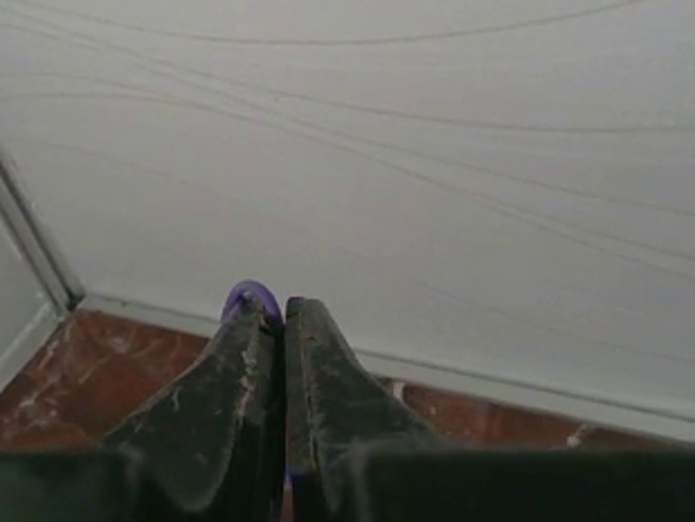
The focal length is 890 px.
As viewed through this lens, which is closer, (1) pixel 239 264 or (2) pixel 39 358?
(1) pixel 239 264

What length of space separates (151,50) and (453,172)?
10.25 inches

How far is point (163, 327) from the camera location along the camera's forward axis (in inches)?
36.55

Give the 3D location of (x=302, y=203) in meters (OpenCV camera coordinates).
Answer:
(-0.038, -0.048, 0.735)

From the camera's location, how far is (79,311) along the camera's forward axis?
982 mm

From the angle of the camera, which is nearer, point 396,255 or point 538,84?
point 538,84

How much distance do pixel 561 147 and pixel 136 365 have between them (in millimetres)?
505

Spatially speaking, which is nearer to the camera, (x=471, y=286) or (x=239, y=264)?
(x=471, y=286)

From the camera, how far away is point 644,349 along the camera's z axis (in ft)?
2.23

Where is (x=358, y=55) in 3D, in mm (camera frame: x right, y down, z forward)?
(7, -142, 602)

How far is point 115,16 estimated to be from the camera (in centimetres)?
68.4

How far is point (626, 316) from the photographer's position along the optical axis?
0.66 m

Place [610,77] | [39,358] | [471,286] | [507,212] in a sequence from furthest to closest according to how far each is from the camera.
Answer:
[39,358]
[471,286]
[507,212]
[610,77]

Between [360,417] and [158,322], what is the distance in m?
0.87

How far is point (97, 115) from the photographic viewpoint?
78.1 centimetres

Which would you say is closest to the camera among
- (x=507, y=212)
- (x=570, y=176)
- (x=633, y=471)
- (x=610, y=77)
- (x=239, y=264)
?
(x=633, y=471)

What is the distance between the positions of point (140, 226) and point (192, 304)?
0.11 m

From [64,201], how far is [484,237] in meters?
0.47

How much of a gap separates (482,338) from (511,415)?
6.6cm

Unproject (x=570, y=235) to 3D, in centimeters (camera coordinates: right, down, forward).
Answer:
(15.5, -1.9, 63.0)

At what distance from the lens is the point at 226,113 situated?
2.302 ft

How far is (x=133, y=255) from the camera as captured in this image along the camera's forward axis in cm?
91.8

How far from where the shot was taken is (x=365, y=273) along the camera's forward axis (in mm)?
763
